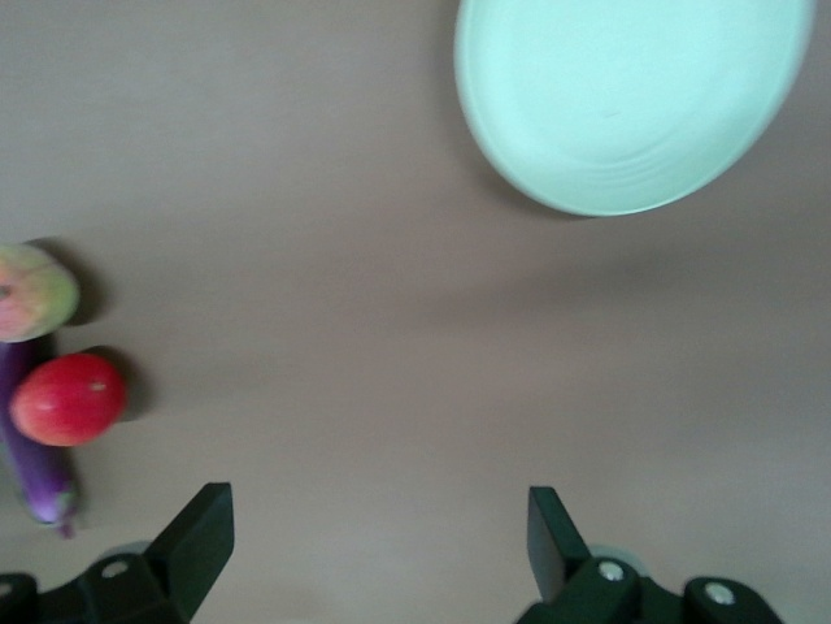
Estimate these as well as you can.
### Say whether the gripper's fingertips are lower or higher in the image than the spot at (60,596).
higher

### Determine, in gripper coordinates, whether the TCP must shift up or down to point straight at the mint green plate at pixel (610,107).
up

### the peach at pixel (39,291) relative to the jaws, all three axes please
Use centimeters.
28 left, 5 up and 23 forward

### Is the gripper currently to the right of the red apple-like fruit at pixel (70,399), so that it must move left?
yes

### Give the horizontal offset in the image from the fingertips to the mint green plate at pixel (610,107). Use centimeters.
15 right

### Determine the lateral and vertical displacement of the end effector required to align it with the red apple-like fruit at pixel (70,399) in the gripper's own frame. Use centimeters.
27 left and 4 down

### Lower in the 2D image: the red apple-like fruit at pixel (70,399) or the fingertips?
the fingertips

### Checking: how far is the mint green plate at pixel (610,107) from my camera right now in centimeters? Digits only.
37

